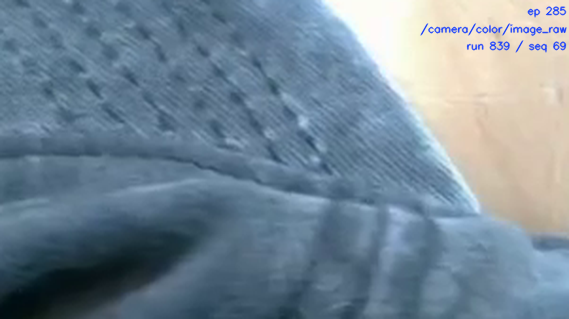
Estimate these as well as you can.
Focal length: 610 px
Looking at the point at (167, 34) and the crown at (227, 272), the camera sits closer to the crown at (227, 272).
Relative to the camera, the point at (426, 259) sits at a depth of 76 mm.
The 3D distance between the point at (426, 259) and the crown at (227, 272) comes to 24 mm.
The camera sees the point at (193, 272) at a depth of 72 mm.
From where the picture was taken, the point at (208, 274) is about 72 mm away.
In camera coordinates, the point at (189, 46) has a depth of 92 mm.
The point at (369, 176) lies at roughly 86 mm from the camera.
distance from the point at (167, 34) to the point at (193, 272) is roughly 39 mm
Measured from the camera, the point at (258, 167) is 85 mm away.
